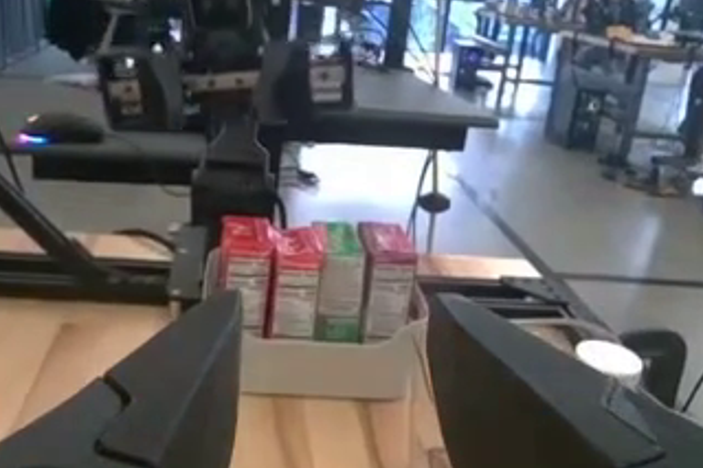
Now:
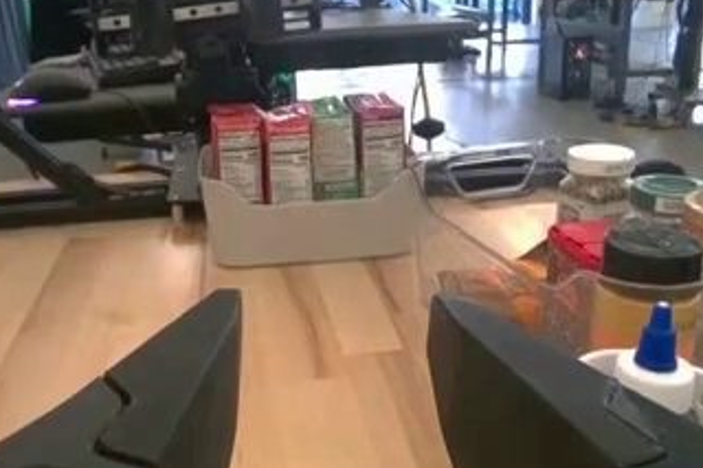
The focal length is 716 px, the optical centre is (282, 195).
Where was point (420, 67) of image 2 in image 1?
[435, 149]
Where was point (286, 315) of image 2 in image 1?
[272, 467]
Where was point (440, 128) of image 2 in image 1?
[445, 204]
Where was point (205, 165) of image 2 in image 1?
[210, 281]
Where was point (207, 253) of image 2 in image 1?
hidden
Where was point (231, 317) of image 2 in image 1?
on the gripper
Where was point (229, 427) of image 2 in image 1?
on the gripper
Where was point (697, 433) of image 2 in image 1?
on the gripper
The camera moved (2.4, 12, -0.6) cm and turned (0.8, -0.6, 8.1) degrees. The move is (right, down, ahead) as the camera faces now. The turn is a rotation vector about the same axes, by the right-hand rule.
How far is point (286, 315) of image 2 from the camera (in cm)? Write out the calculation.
In image 1: (272, 467)
Lens distortion: small
Without the rotation = (272, 467) rotated by (-0.8, 0.6, -8.1) degrees = (319, 477)
Disparity in y = 477 - 315 = 162 px
Pixels from centre = 477 - 195 = 282 px
Depth = (focal length * move down - pixels from centre * move ahead) / disparity = (716 * 12 - 282 * (-0.6)) / 162 = (8592 - (-169.2)) / 162 = 8761.2 / 162 = 54.1 cm
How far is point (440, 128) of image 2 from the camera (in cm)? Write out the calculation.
In image 1: (445, 204)
Lens distortion: small
Without the rotation = (445, 204) rotated by (-0.8, 0.6, -8.1) degrees = (453, 190)
Disparity in y = 190 - 128 = 62 px
Pixels from centre = 190 - 195 = -5 px
Depth = (focal length * move down - pixels from centre * move ahead) / disparity = (716 * 12 - (-5) * (-0.6)) / 62 = (8592 - 3) / 62 = 8589 / 62 = 138.5 cm
